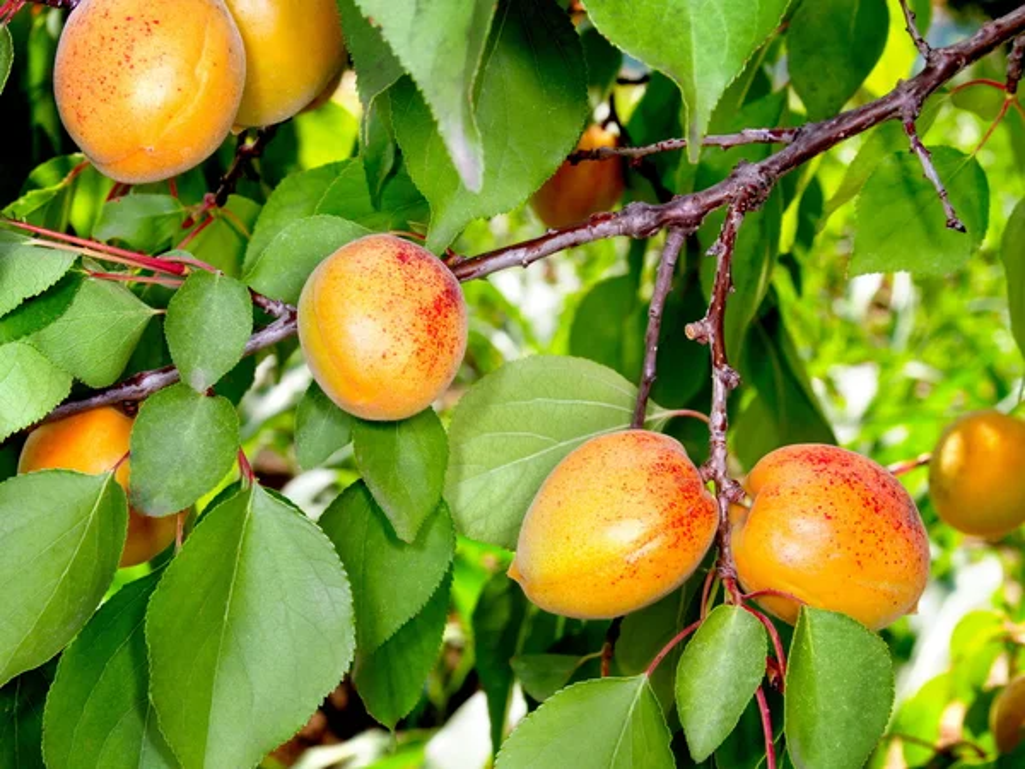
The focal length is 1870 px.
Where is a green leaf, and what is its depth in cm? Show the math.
Location: (525, 436)
Edge pixels: (453, 515), (597, 364)
Size in pixels = √((597 − 453)² + (515 − 364)²) = 209 px
True size ≈ 5.1 cm
Distance from the camera = focal length × true size / size in pixels = 1870 × 5.1 / 209 = 45.6 cm
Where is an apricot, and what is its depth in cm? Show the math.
Location: (615, 527)
Edge pixels: (527, 595), (692, 465)
Size in pixels = √((692 − 527)² + (595 − 465)²) = 210 px
True size ≈ 4.5 cm
Distance from the camera = focal length × true size / size in pixels = 1870 × 4.5 / 210 = 40.1 cm
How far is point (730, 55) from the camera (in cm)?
34.6
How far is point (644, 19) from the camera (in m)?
0.35
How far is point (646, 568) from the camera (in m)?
0.40
